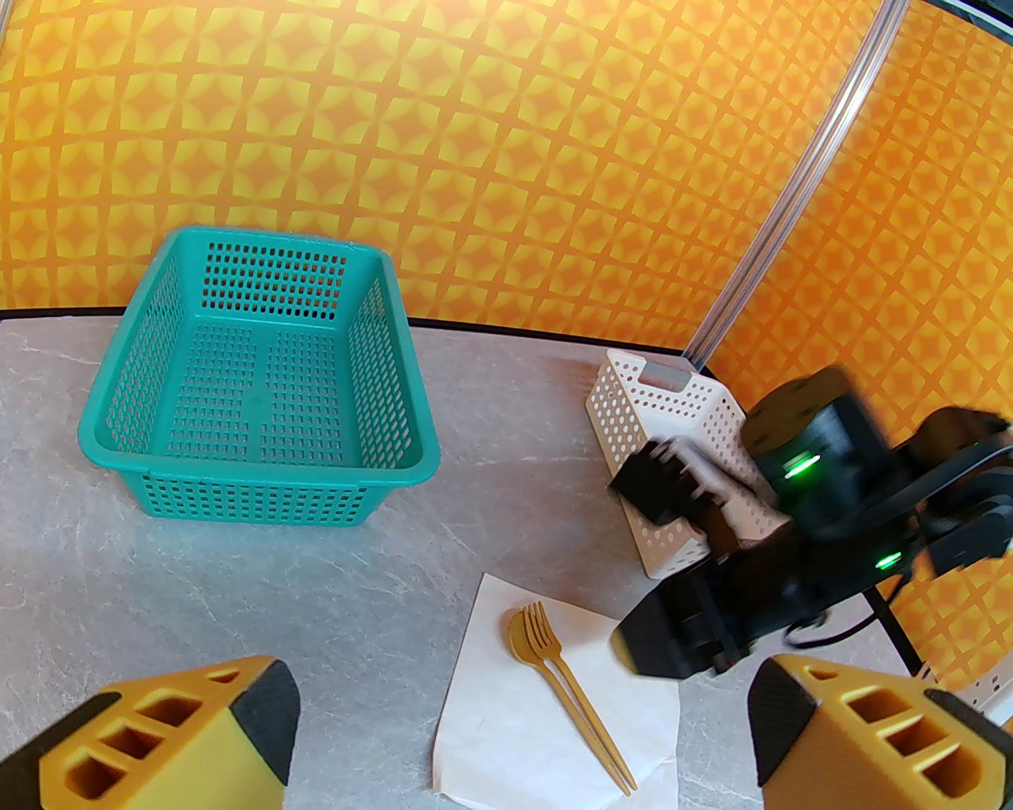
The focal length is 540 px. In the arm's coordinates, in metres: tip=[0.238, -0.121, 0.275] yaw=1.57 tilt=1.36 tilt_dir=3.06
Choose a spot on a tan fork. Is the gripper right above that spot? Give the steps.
Tan fork: pixel (543, 639)
Going straight down, the gripper lands at: (337, 805)
Error right in the image ~ 0.147 m
Error up in the image ~ 0.151 m
Image right, in the arm's axes = (cos(yaw), sin(yaw)) = (cos(1.57), sin(1.57)) = (0.001, 1.000)
Image up, in the arm's axes = (-sin(yaw), cos(yaw)) = (-1.000, 0.001)
Move = error right * image right + error up * image up = 0.147 * (0.001, 1.000) + 0.151 * (-1.000, 0.001) = (-0.151, 0.147) m
New position = tip + move = (0.238, -0.121) + (-0.151, 0.147) = (0.087, 0.026) m
Distance to move = sqrt((-0.151)**2 + 0.147**2) = 0.211 m
Lined up (within 0.02 m)? 0.211 >= 0.02, so no
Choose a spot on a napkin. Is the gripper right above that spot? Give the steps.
Napkin: pixel (508, 749)
Going straight down, the gripper lands at: (337, 805)
Error right in the image ~ 0.117 m
Error up in the image ~ 0.056 m
Image right, in the arm's axes = (cos(yaw), sin(yaw)) = (cos(1.57), sin(1.57)) = (0.001, 1.000)
Image up, in the arm's axes = (-sin(yaw), cos(yaw)) = (-1.000, 0.001)
Move = error right * image right + error up * image up = 0.117 * (0.001, 1.000) + 0.056 * (-1.000, 0.001) = (-0.056, 0.117) m
New position = tip + move = (0.238, -0.121) + (-0.056, 0.117) = (0.182, -0.004) m
Distance to move = sqrt((-0.056)**2 + 0.117**2) = 0.130 m
Lined up (within 0.02 m)? 0.130 >= 0.02, so no
